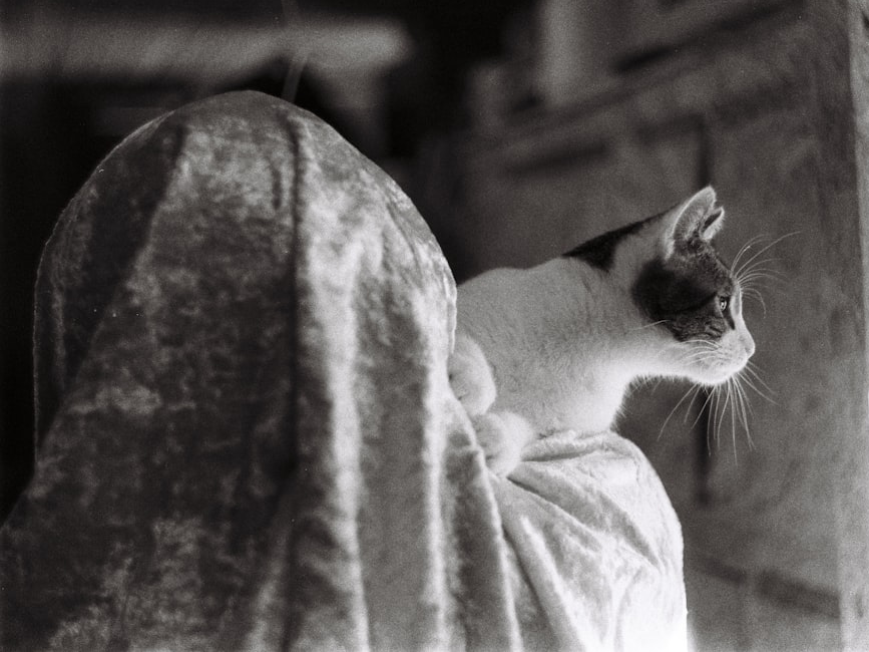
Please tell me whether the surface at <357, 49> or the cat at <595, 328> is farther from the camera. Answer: the surface at <357, 49>
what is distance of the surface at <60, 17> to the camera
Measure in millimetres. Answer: 881 millimetres
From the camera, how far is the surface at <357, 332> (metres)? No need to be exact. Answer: 0.58 metres
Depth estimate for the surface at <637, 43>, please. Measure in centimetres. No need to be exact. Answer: 102 centimetres
